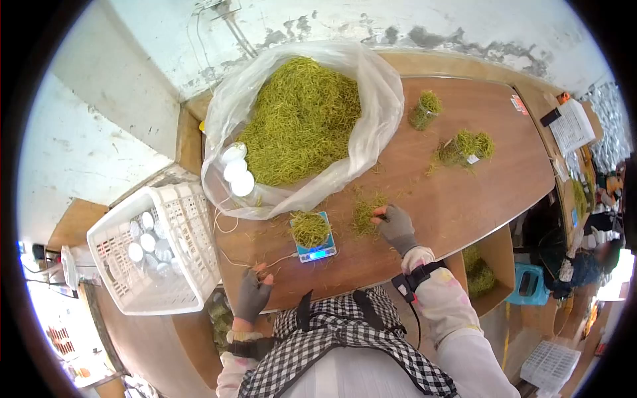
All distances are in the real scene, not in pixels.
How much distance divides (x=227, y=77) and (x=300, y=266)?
0.589 meters

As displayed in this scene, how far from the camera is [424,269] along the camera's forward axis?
37.9 centimetres

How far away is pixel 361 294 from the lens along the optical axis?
477mm

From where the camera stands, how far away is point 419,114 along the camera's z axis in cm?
58.1

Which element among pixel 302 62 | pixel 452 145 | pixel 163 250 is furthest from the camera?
pixel 163 250

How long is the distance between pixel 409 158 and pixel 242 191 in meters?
0.551

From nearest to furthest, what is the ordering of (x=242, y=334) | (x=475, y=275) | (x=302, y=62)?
(x=242, y=334), (x=302, y=62), (x=475, y=275)

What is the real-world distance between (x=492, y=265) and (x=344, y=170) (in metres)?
1.409

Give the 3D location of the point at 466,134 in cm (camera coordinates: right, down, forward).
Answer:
(43.3, -21.9, 51.1)

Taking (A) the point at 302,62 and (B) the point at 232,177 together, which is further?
(B) the point at 232,177

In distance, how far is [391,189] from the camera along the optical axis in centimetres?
61.8

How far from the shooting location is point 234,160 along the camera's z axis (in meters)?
0.582

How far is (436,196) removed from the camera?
615 mm

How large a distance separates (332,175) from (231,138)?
394 mm

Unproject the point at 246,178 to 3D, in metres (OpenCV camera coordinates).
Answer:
(-0.251, -0.078, 0.585)

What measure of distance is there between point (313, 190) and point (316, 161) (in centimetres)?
13.1

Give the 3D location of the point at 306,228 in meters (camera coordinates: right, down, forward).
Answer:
(-0.049, 0.053, 0.435)

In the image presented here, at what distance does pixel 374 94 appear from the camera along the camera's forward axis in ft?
1.806

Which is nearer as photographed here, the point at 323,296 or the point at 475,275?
the point at 323,296

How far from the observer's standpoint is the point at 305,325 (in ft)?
1.124

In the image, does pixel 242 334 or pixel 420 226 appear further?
pixel 420 226

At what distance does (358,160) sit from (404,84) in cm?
47.9

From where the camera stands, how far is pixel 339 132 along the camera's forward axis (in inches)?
24.56
